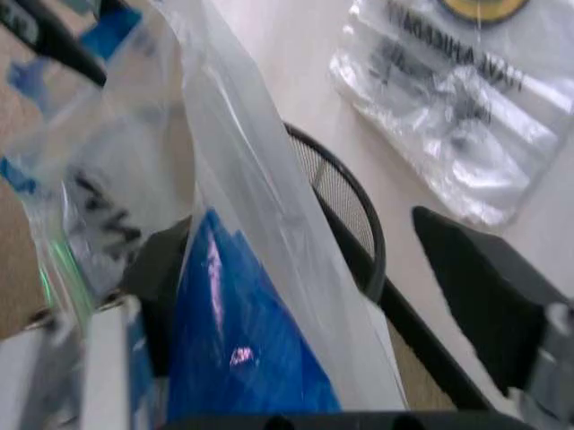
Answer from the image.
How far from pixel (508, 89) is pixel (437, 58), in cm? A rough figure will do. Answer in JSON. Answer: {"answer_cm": 9}
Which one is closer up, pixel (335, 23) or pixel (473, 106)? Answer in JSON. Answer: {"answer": "pixel (473, 106)"}
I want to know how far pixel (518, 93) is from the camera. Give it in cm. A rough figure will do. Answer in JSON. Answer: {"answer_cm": 32}
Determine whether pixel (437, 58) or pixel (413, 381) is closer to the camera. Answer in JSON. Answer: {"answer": "pixel (437, 58)"}
